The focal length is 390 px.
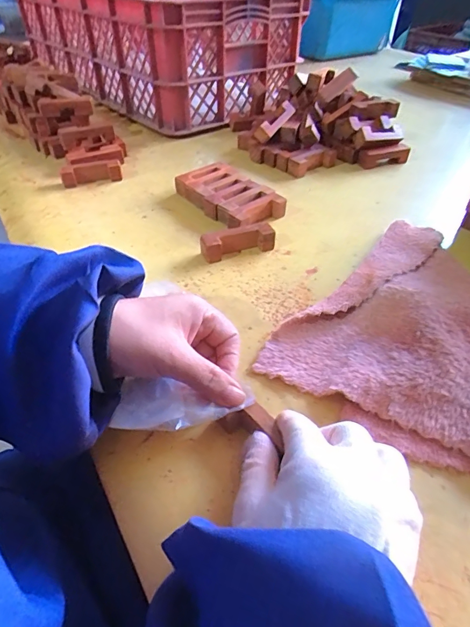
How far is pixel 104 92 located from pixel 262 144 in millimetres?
395

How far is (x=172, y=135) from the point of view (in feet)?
2.146

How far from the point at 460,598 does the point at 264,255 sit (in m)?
0.313

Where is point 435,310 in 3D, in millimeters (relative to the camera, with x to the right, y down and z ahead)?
(157, -2, 306)

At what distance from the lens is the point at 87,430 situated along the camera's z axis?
8.72 inches

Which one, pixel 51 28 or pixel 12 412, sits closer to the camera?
pixel 12 412

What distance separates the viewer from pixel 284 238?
444mm

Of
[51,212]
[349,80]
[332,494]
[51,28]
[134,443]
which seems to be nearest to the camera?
[332,494]

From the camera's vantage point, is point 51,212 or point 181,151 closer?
point 51,212

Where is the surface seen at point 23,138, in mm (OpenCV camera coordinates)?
(-355, -294, 658)

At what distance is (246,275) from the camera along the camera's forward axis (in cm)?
39.3

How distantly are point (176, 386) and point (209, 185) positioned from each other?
30.8cm

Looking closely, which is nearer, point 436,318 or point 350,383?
point 350,383

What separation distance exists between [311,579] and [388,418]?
142mm

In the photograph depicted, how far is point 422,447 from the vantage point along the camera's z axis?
0.819ft

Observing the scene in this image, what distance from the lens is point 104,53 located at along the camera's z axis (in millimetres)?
696

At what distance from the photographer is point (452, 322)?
0.979 feet

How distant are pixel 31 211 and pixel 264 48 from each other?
0.493 meters

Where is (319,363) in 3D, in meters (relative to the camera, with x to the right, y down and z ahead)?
(0.066, 0.038, 0.303)

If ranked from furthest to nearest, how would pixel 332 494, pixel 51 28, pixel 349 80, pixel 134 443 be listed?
pixel 51 28
pixel 349 80
pixel 134 443
pixel 332 494

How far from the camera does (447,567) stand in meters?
0.206

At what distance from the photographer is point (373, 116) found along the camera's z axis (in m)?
0.591

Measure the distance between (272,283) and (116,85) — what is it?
56.9 cm
